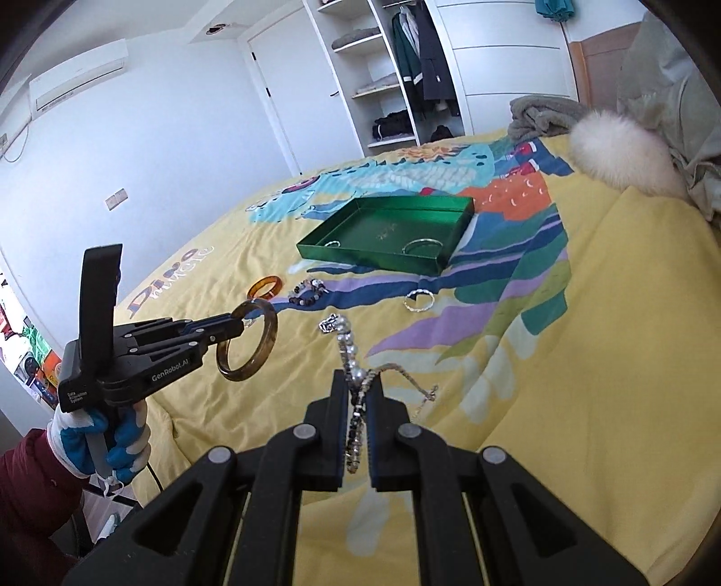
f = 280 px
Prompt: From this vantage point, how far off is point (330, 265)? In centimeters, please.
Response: 50.7 centimeters.

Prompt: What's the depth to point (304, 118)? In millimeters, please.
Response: 2187 millimeters.

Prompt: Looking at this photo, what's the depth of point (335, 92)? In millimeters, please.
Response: 1881 millimeters.

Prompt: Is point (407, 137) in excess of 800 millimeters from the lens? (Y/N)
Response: Y.

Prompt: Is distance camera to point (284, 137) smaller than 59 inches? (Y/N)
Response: N.

